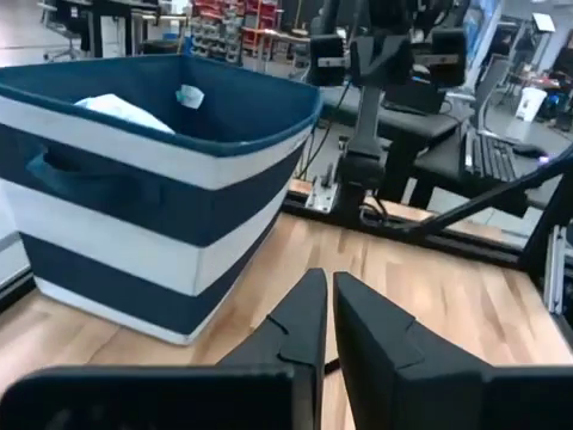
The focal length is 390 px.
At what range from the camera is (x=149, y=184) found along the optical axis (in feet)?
1.100

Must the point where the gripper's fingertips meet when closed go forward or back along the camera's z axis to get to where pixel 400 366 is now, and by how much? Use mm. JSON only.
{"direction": "back", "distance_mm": 51}

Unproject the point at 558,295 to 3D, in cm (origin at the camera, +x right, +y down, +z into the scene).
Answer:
(46.3, 13.8, 64.1)

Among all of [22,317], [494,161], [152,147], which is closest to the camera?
[152,147]

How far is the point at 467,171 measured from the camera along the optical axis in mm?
945

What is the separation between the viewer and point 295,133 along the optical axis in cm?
41.6

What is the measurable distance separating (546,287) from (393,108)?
26.36 inches

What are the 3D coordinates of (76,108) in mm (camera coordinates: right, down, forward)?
(-172, -88, 320)

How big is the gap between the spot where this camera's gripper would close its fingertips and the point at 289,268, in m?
0.513

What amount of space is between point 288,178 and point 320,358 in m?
0.466

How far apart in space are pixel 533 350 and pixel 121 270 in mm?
563

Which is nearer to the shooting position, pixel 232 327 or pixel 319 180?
pixel 232 327

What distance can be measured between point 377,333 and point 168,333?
41.3 centimetres

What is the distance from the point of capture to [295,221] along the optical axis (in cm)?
75.0

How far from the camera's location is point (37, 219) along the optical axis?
0.402 metres

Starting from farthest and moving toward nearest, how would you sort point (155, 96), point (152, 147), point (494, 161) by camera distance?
1. point (494, 161)
2. point (155, 96)
3. point (152, 147)

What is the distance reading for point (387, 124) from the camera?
1028 millimetres

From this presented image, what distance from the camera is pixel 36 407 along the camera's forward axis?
0.119ft

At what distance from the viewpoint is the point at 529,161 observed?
1145mm

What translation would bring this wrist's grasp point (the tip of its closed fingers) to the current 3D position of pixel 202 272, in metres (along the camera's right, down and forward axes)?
(-0.095, 0.037, 0.274)

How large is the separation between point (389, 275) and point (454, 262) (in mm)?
160

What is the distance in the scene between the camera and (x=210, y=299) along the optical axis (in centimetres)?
44.6

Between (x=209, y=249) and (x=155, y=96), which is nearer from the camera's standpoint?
(x=209, y=249)

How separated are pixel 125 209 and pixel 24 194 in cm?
11.8

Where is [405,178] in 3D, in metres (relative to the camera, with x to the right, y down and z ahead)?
(0.332, -0.101, 1.071)

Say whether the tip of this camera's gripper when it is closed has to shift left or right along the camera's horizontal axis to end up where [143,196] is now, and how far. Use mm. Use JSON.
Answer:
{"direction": "left", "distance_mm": 138}
